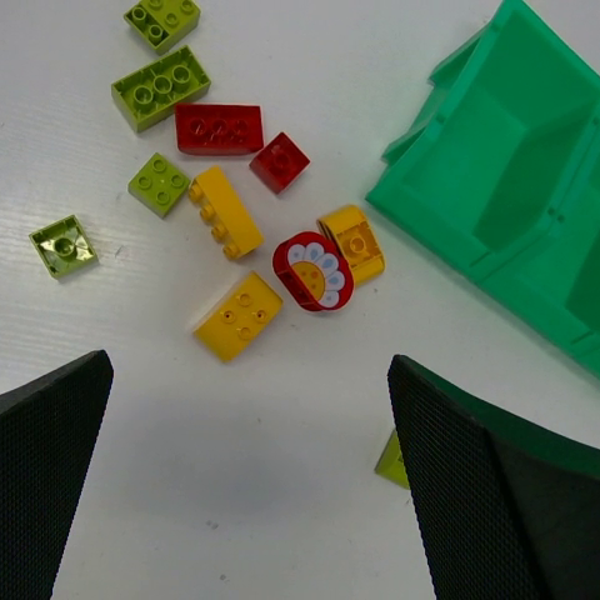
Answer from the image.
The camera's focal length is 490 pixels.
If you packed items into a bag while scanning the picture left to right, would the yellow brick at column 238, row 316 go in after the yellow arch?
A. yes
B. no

B

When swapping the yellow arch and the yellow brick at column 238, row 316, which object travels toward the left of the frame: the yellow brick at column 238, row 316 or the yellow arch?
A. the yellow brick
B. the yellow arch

B

